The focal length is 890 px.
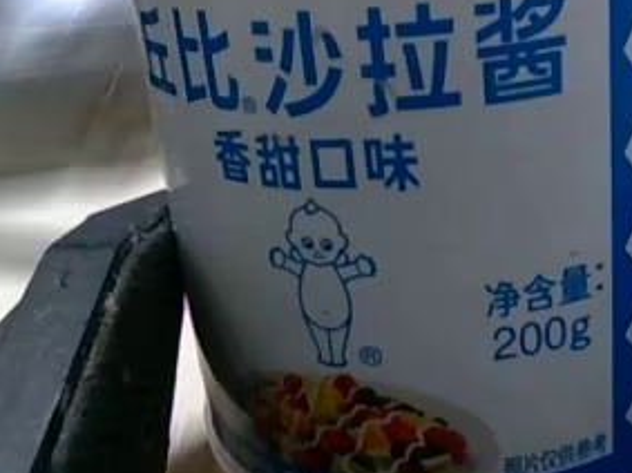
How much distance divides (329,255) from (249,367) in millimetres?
17

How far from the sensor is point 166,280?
8.9 centimetres

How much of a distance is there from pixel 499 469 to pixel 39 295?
0.043 m

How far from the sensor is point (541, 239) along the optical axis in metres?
0.070

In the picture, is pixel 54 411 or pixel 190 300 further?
pixel 190 300

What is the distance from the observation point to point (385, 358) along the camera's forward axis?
0.076 meters

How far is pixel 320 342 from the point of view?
0.078 meters

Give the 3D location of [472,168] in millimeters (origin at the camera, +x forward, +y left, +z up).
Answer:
(67, -12, 5)

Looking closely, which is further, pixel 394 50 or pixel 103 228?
pixel 103 228

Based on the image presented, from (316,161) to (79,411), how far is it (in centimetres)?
2.6

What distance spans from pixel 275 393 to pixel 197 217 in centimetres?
1.8

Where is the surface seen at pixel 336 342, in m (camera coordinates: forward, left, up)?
(0.077, -0.002, -0.009)

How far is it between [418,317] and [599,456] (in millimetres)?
23

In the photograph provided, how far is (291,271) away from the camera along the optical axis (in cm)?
7.6

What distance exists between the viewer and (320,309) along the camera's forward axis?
0.076m

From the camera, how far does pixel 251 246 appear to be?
0.253 feet

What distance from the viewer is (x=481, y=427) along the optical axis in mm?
78

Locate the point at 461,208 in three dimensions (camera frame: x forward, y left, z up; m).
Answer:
(0.068, -0.011, 0.002)

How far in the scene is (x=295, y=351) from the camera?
8.0 cm
